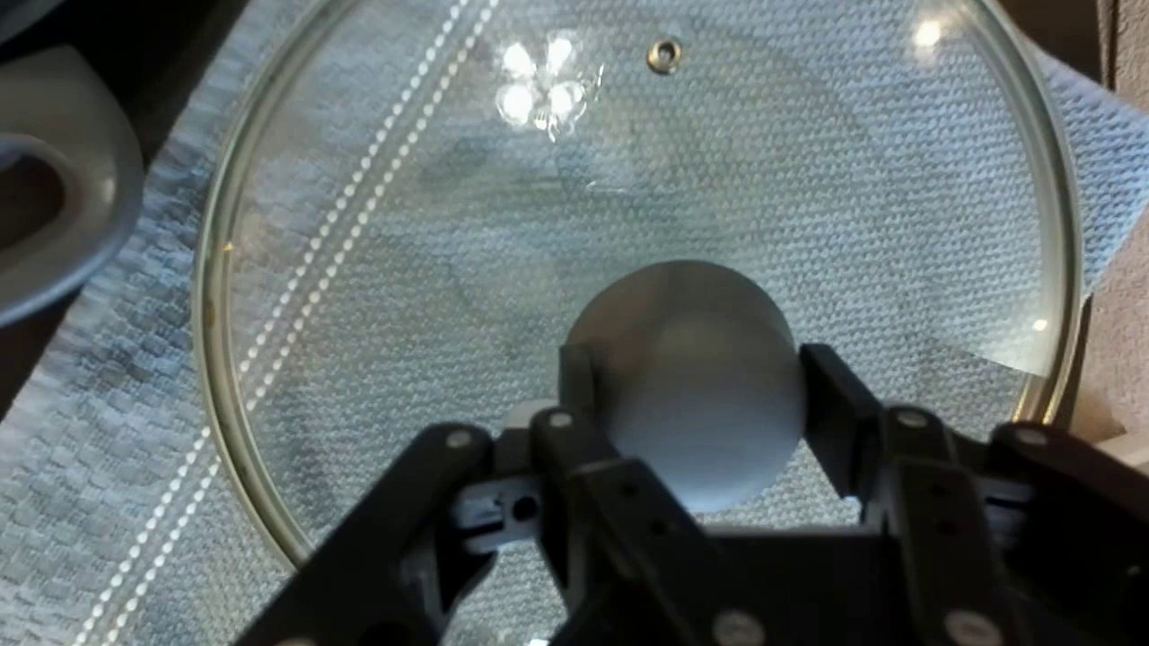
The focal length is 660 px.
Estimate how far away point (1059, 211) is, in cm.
20.3
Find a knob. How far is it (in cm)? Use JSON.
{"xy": [687, 431], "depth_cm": 14.9}
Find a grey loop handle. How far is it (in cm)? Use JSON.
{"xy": [82, 179], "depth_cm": 20.3}
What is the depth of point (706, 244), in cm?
26.2
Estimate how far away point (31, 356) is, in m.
0.223
